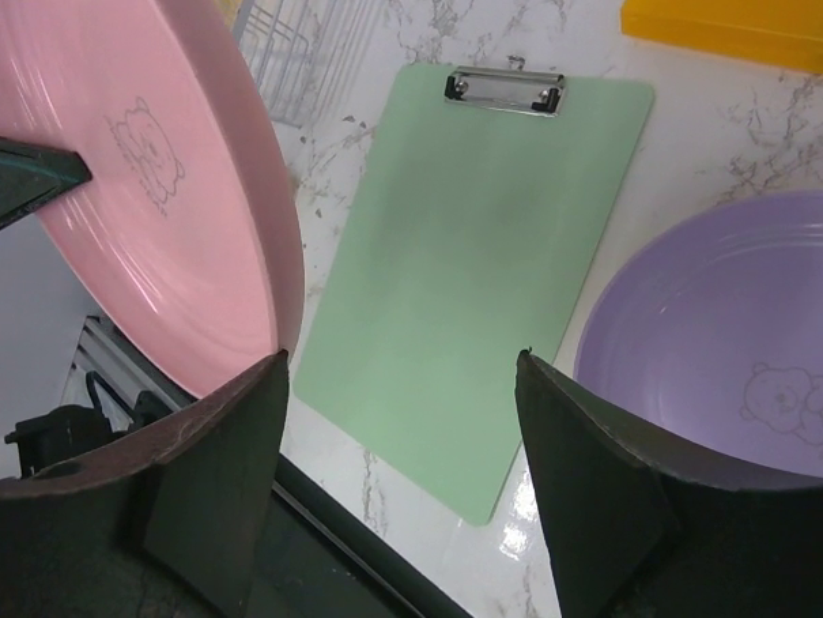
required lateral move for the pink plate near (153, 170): left
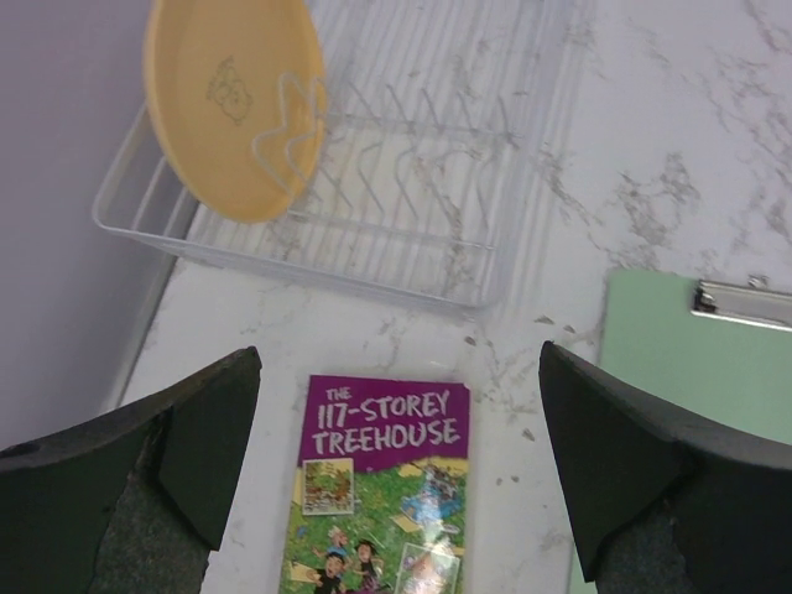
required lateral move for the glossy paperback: left
